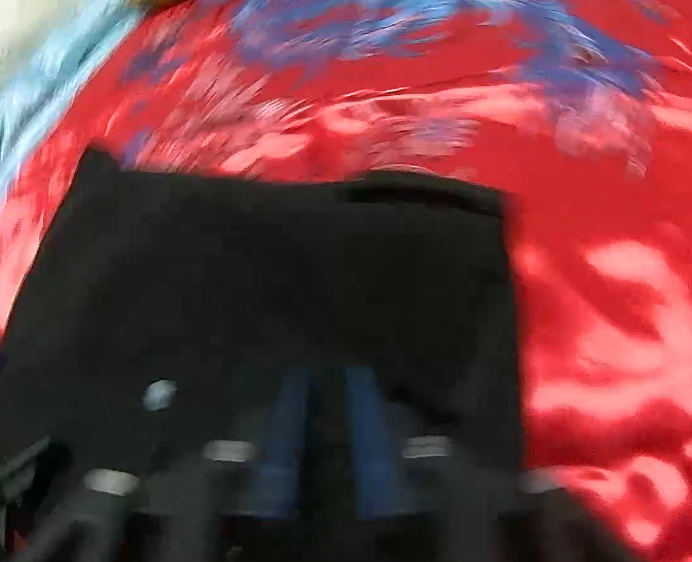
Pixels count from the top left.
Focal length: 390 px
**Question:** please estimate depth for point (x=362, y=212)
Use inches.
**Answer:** I'd say 6.8 inches.

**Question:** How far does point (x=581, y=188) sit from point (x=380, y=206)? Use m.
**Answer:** I get 0.107 metres.

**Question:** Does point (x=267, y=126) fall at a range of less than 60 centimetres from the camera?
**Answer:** Yes

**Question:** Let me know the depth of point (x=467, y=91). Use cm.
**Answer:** I'd estimate 23.3 centimetres.

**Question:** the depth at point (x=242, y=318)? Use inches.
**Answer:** Close to 6.5 inches.

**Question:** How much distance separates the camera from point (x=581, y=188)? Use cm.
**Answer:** Somewhere near 17.3 centimetres.

